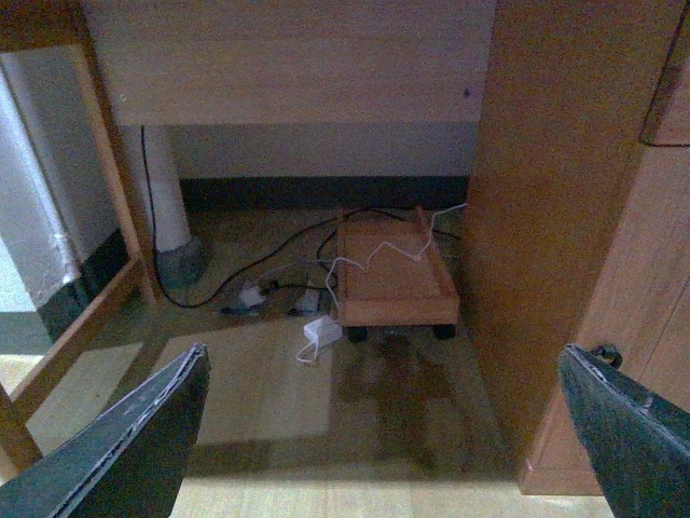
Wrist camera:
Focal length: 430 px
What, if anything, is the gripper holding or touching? Nothing.
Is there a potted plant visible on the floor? No, there is not.
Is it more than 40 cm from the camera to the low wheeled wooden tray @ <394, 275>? yes
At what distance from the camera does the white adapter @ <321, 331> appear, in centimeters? about 91.4 cm
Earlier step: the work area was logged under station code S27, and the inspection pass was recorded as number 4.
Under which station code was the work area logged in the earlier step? The work area was logged under station code S27.
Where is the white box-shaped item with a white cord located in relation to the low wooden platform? It is on the floor next to the front left corner of the low wooden platform.
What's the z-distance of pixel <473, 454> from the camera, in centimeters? about 68.5 cm
